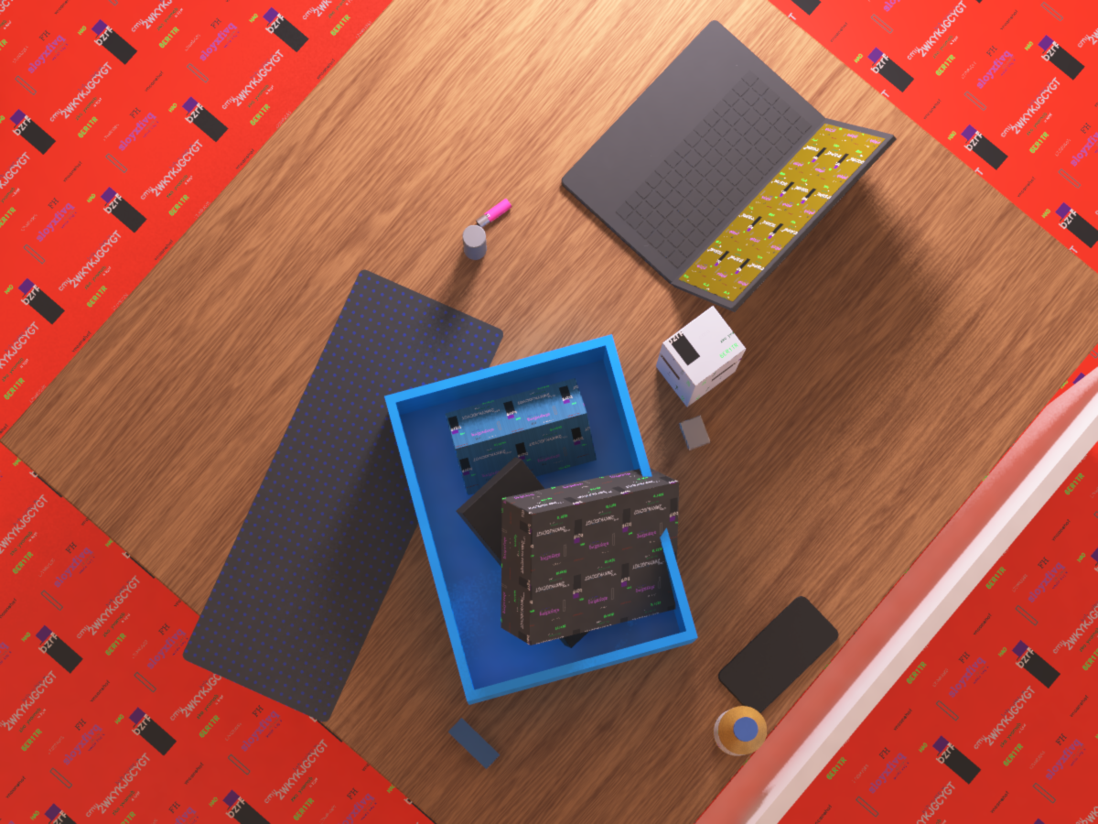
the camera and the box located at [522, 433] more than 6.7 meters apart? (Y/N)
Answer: N
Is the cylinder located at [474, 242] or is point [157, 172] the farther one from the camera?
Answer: point [157, 172]
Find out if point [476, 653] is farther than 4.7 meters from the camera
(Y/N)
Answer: N
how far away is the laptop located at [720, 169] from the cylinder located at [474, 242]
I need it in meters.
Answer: 0.3
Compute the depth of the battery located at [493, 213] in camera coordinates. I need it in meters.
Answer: 3.7
